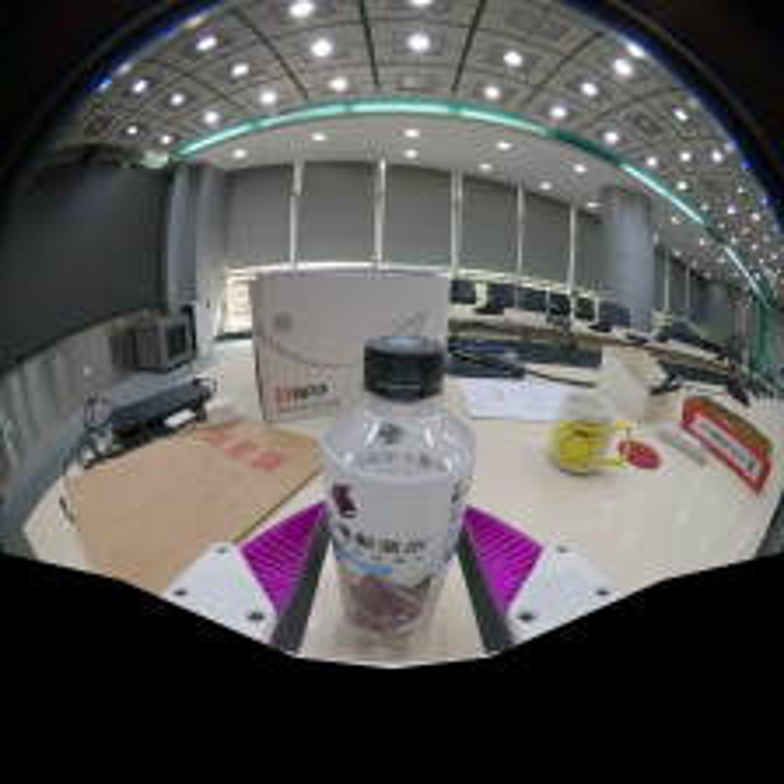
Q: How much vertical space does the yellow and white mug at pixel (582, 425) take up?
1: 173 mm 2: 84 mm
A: 2: 84 mm
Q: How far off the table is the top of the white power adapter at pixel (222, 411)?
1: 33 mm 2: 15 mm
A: 1: 33 mm
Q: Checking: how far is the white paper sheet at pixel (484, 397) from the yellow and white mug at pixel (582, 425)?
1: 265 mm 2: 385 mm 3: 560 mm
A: 1: 265 mm
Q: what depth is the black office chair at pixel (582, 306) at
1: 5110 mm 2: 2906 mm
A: 1: 5110 mm
